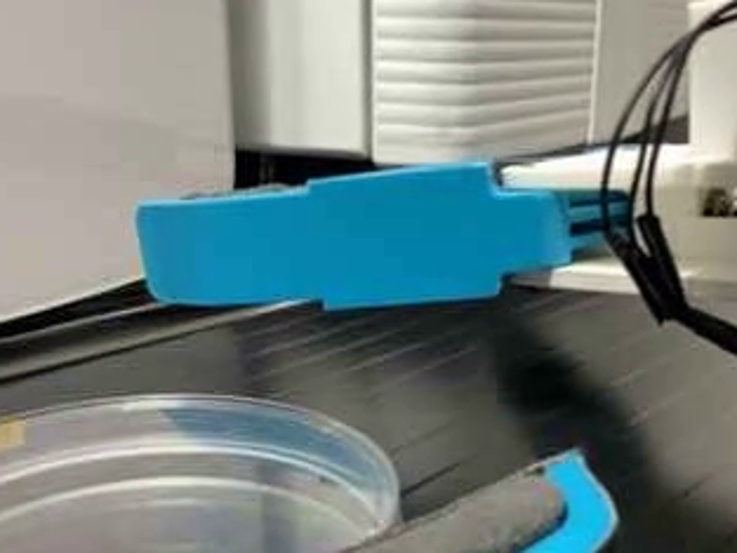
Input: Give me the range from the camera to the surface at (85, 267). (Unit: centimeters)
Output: 45 cm
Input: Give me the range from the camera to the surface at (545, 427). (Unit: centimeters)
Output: 27 cm
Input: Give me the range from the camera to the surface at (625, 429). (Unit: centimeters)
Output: 27 cm
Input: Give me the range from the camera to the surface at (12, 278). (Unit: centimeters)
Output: 43 cm
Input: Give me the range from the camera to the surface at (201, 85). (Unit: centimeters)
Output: 49 cm
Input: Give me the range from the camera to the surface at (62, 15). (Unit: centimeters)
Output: 43 cm
